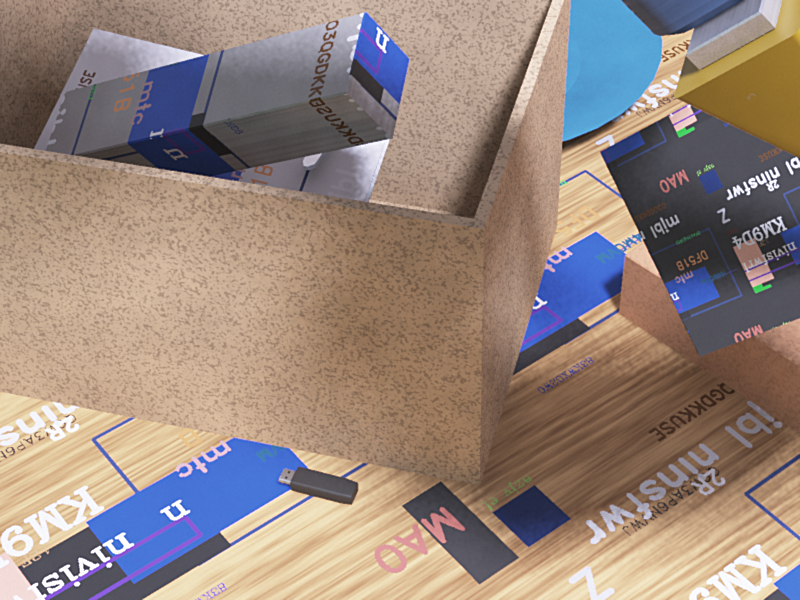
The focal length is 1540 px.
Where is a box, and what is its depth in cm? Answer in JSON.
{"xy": [244, 103], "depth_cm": 68.9}
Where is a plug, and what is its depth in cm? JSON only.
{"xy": [320, 485], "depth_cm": 75.7}
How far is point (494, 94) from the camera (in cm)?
84.1
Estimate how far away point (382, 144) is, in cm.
81.5
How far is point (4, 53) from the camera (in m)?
0.828
